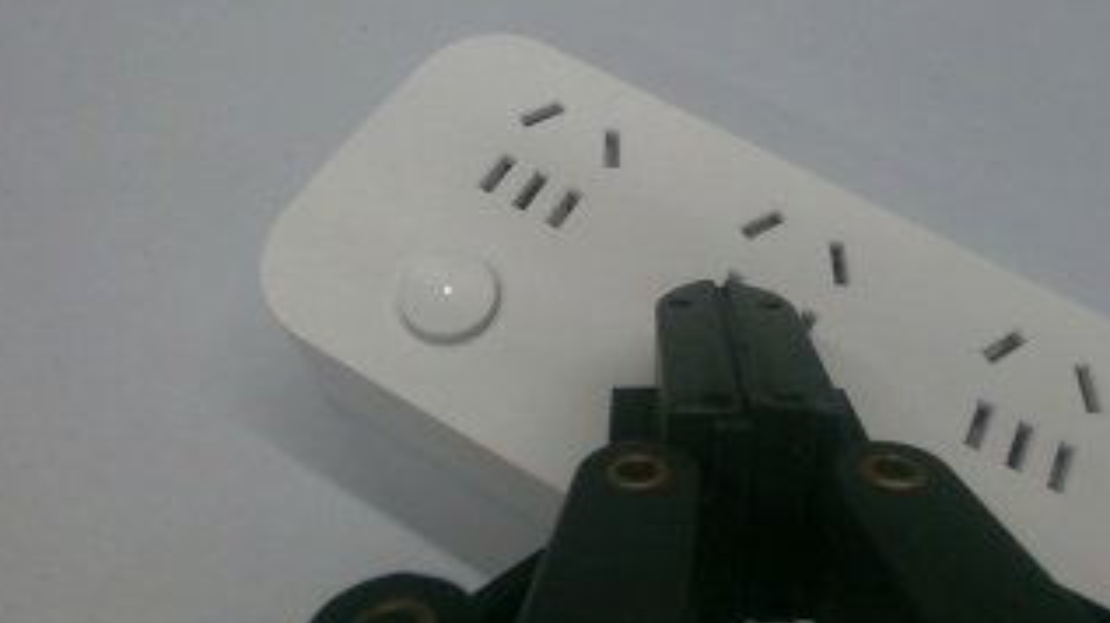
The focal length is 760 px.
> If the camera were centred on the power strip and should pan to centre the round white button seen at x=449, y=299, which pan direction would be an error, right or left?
Right
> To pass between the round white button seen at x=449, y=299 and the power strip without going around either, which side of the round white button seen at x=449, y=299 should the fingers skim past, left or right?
Right
